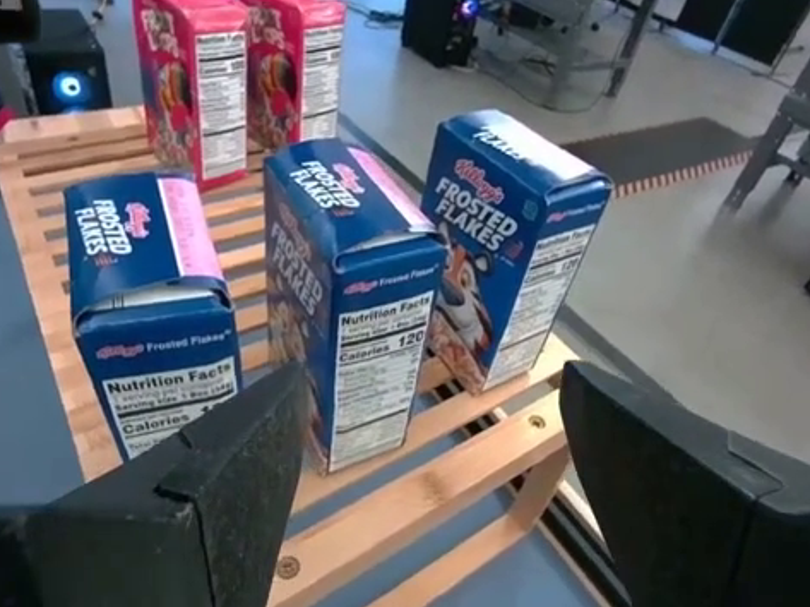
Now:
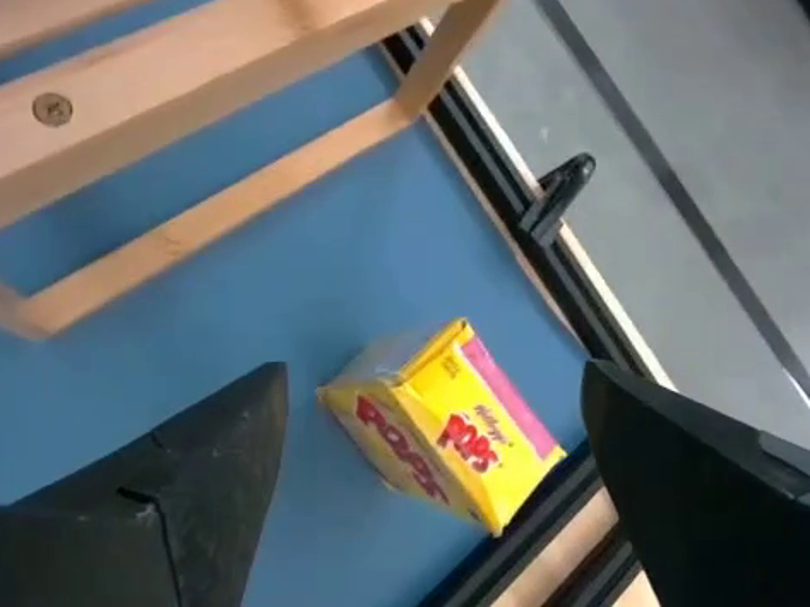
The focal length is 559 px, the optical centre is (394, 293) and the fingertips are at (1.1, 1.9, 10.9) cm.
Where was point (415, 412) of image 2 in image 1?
out of view
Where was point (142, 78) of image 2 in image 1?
[340, 541]
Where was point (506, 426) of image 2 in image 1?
out of view
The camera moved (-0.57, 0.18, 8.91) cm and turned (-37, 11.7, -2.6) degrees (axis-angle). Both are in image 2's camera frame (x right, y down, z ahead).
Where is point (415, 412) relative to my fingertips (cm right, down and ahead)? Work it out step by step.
Same point in image 1: out of view, so can't triangulate
Depth by eye ≈ 20.2 cm
Right of the camera = (x - centre x) * depth / focal length = (415 - 394) * 20.2 / 559 = 0.8 cm
Down from the camera = (y - centre y) * depth / focal length = (412 - 293) * 20.2 / 559 = 4.3 cm
From the fingertips = (right, down, depth) - fingertips = (0.8, 4.3, 20.2) - (1.1, 1.9, 10.9) = (-0.3, 2.4, 9.3) cm
Is that point where the fingertips would close? no
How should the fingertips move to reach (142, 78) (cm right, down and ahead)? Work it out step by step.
Same point in image 1: (340, 541)
Lens distortion: small
With the camera's turn undone = (340, 541) rotated by (37, -11.7, 2.6) degrees = (221, 159)
Disparity in y = 159 - 78 = 81 px
Pixels from centre = 159 - 293 = -134 px
Depth = (focal length * move down - pixels from centre * move ahead) / disparity = (559 * 0.18 - (-134) * 8.91) / 81 = (100.62 - (-1193.94)) / 81 = 1294.56 / 81 = 16.0 cm
Right of the camera = (x - centre x) * depth / focal length = (142 - 394) * 16.0 / 559 = -7.2 cm
Down from the camera = (y - centre y) * depth / focal length = (78 - 293) * 16.0 / 559 = -6.2 cm
From the fingertips = (right, down, depth) - fingertips = (-7.2, -6.2, 16.0) - (1.1, 1.9, 10.9) = (-8.3, -8.1, 5.1) cm
Is that point where the fingertips would close? no
